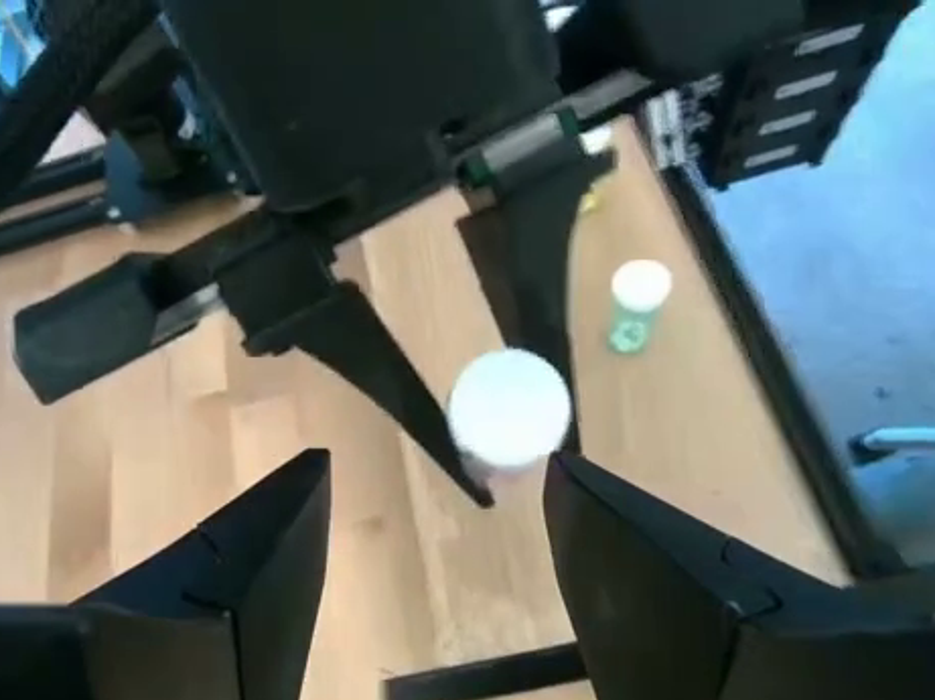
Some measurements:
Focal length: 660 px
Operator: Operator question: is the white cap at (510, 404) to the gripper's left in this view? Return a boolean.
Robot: False
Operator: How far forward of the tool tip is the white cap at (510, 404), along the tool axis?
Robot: ~4.1cm.
